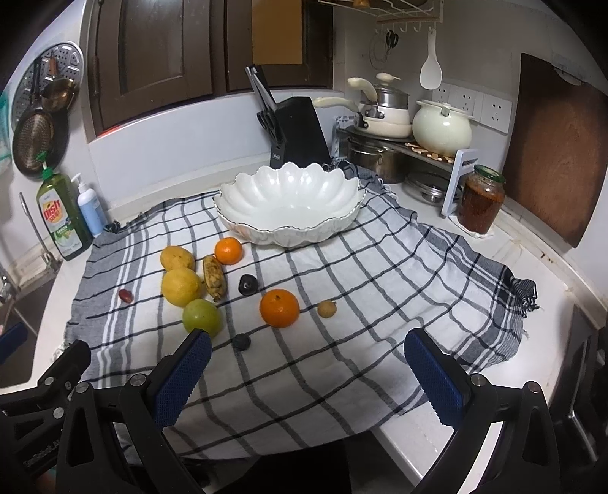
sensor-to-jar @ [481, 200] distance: 39cm
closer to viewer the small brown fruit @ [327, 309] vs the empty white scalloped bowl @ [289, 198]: The small brown fruit
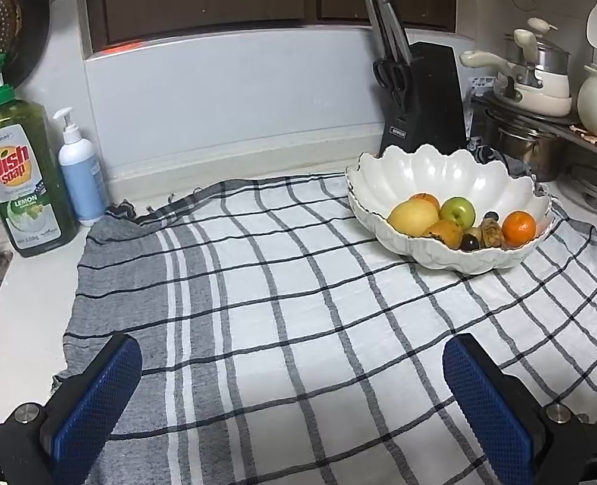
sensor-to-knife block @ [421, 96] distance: 55cm
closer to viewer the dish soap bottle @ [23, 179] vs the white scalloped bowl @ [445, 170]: The dish soap bottle
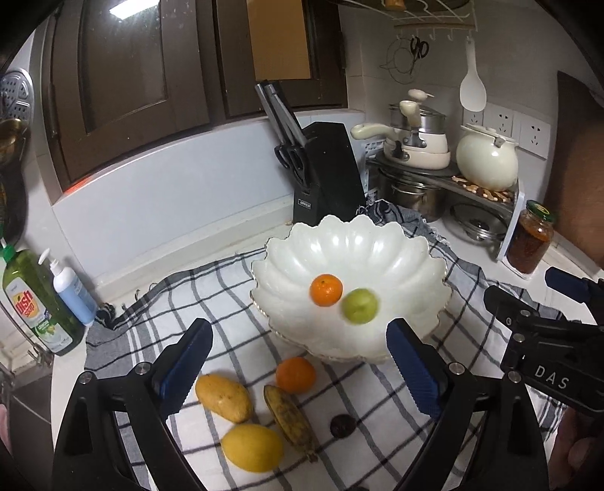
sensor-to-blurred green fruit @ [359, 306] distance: 30cm
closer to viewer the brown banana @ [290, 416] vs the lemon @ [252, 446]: The lemon
